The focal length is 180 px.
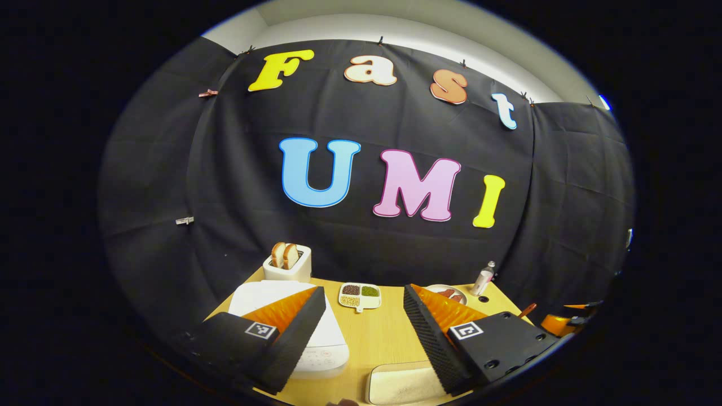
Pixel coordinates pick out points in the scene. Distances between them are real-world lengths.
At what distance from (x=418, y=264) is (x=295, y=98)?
1041mm

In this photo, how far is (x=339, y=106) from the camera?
2.160 feet

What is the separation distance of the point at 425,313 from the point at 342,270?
0.746 meters

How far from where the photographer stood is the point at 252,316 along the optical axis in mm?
82

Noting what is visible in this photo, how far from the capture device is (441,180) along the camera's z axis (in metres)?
0.730

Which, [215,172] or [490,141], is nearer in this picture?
[215,172]

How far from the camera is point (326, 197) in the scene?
0.725 meters

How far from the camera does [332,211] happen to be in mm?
741

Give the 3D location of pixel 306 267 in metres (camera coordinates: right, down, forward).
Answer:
(-0.201, 0.251, 0.600)

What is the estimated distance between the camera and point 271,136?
2.170 ft

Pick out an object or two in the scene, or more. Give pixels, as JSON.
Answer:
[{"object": "closed rice cooker", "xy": [329, 338]}]

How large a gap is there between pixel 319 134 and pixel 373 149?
0.237 m

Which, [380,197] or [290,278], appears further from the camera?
[380,197]

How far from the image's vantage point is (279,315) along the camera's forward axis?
0.296 feet

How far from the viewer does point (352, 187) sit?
0.726m

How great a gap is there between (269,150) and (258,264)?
0.622 meters

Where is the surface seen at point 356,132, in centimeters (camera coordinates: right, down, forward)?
(-1.8, -34.6, 68.7)
